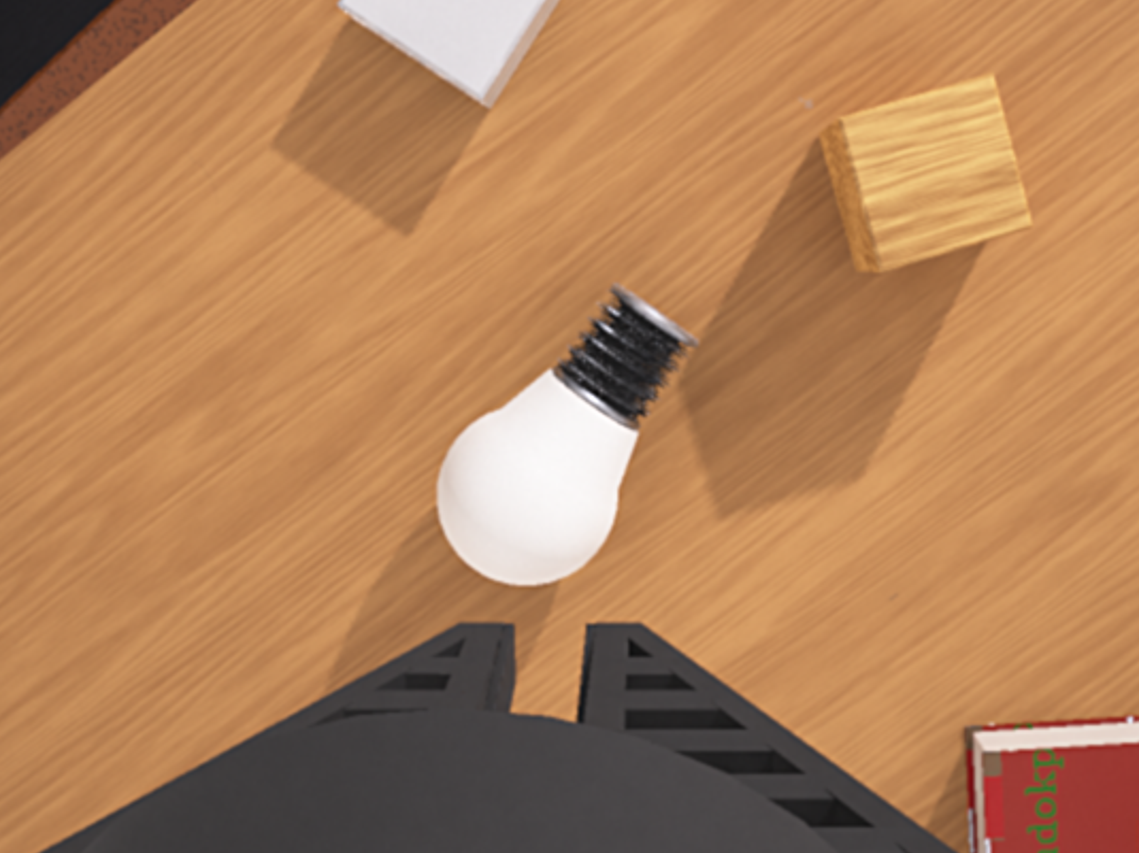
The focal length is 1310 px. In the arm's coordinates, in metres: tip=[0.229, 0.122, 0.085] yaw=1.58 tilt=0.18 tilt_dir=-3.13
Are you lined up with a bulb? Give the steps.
Bulb: at (558, 452)
Spot straight below the gripper: (602, 447)
Offset right in the picture ≈ -0.010 m
Offset up in the picture ≈ -0.001 m
Picture right, in the arm's axes = (cos(yaw), sin(yaw)) = (cos(1.58), sin(1.58)) = (-0.009, 1.000)
Picture up, in the arm's axes = (-sin(yaw), cos(yaw)) = (-1.000, -0.009)
Move = offset right × picture right + offset up × picture up = -0.010 × (-0.009, 1.000) + (-0.001) × (-1.000, -0.009) = (0.001, -0.010) m
Goal = tip + move = (0.229, 0.122) + (0.001, -0.010) = (0.230, 0.112) m
Distance to move = √(0.001² + (-0.010)²) = 0.010 m
Lined up (within 0.02 m)? 0.010 < 0.02, so yes
